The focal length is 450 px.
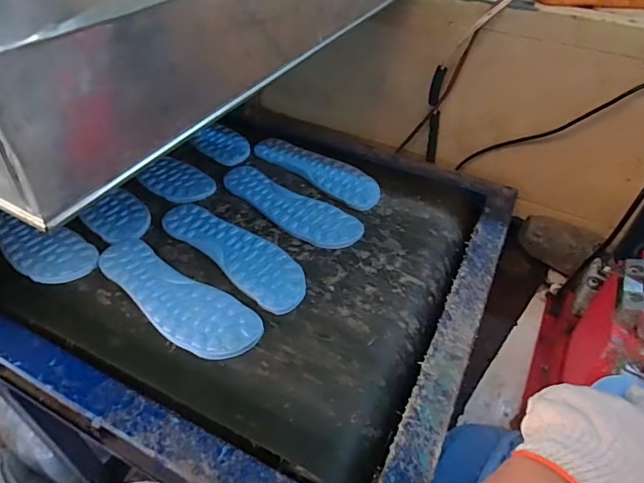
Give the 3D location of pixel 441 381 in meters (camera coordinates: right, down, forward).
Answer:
(0.130, 0.151, 0.494)

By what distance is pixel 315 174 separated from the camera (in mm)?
754

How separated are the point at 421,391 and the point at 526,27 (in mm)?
498

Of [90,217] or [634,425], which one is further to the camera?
[90,217]

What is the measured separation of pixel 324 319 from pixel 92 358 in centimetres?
26.5

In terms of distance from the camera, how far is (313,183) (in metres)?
0.741

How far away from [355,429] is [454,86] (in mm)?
523

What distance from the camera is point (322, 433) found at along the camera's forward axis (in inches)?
18.25

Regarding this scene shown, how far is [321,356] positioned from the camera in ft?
1.707

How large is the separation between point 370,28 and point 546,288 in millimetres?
505

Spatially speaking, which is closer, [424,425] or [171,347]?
[424,425]

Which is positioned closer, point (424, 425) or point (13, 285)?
point (424, 425)

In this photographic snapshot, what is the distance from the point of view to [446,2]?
623 mm

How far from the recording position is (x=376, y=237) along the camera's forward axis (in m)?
0.660

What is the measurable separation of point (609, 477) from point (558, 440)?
3.2 cm

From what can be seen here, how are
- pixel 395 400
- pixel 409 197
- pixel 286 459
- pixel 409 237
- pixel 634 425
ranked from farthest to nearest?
pixel 409 197 > pixel 409 237 > pixel 395 400 > pixel 286 459 > pixel 634 425

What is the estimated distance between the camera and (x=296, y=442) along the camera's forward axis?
0.455 meters

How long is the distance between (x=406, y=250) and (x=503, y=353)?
7.86 inches

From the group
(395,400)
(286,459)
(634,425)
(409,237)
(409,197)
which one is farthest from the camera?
(409,197)

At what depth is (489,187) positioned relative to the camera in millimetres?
739

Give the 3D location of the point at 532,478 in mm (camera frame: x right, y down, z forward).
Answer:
(128, 143, 278)

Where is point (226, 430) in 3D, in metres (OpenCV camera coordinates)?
(-0.095, 0.187, 0.464)

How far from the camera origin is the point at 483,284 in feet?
1.952
